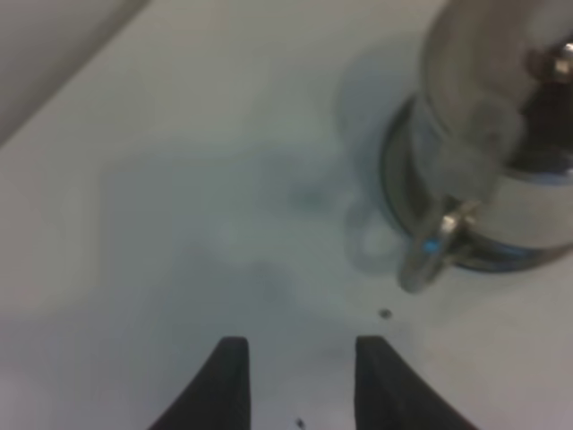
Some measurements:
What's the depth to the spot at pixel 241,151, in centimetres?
27.5 centimetres.
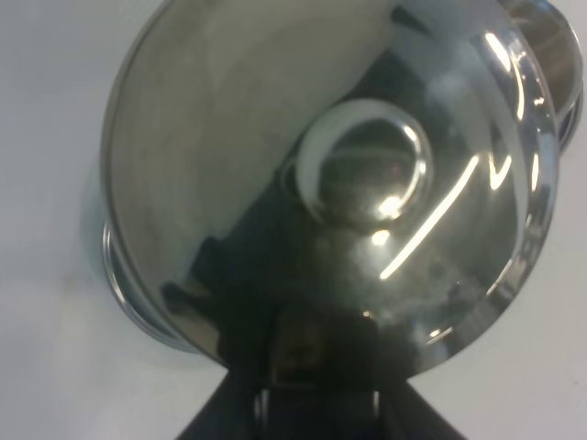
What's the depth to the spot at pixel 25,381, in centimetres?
24.0 centimetres.
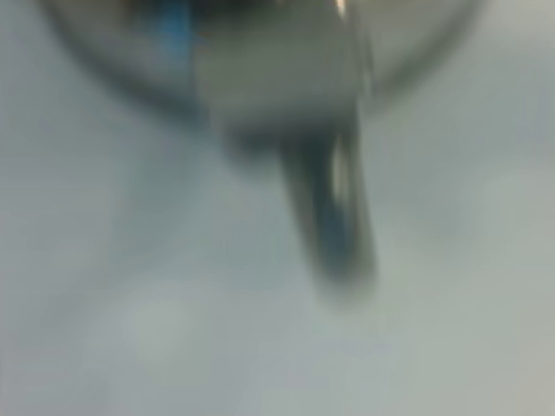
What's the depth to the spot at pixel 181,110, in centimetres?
19.6 centimetres.
